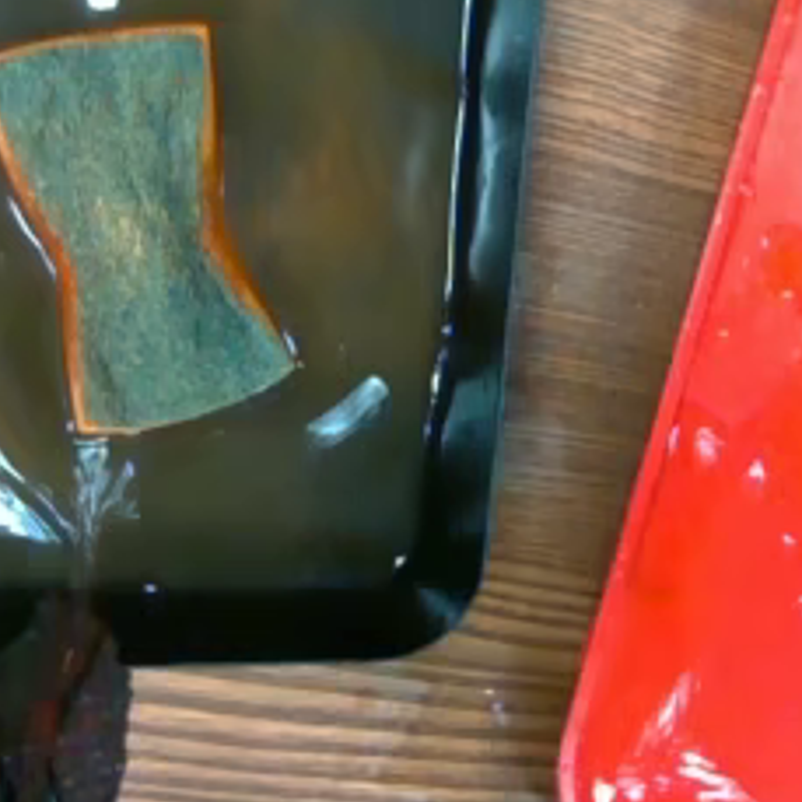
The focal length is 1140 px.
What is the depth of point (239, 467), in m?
0.297
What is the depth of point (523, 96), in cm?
29.1
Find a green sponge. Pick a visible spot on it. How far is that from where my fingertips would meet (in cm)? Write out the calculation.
Where the fingertips would meet: at (495, 671), depth ≈ 9.5 cm
Green sponge: at (96, 103), depth ≈ 25.3 cm
Ahead = object depth - fingertip depth = 25.3 - 9.5 = 15.8 cm
Right of the fingertips ≈ -9.0 cm
Down from the fingertips ≈ -7.1 cm
Straight-line distance = √(ahead² + right² + down²) = √(15.8² + (-9.0)² + (-7.1)²) = 19.5 cm
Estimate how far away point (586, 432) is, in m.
0.338
